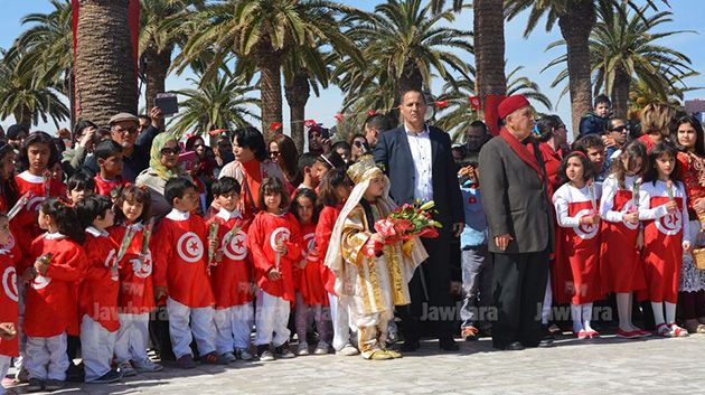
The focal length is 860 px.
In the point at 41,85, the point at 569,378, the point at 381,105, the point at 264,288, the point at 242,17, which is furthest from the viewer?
the point at 381,105

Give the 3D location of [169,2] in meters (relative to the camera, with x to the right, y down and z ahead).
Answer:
(-5.65, -6.02, 26.45)

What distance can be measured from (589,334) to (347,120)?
29868 mm

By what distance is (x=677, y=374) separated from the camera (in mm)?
5809

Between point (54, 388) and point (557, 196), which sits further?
point (557, 196)

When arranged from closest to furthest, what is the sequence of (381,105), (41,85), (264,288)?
(264,288), (41,85), (381,105)

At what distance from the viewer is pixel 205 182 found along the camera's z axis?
867cm

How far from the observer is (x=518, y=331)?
24.6ft

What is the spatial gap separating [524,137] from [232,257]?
2.77m

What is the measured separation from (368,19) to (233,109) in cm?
1615

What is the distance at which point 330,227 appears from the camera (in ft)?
24.3

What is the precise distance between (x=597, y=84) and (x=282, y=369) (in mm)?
30040

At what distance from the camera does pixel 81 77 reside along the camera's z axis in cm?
1059

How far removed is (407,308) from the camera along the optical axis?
289 inches

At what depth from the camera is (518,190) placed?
7387 mm

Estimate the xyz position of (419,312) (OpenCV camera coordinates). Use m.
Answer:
(0.58, 1.00, 7.41)

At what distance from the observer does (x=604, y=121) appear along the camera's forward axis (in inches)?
425

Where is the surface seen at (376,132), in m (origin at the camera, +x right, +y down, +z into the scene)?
(0.29, -0.77, 10.18)

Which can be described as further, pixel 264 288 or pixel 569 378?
pixel 264 288

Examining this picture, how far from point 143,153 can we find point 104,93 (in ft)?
8.72

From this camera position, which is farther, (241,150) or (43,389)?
(241,150)

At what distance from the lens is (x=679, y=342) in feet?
24.4

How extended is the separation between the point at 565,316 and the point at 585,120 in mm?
3186
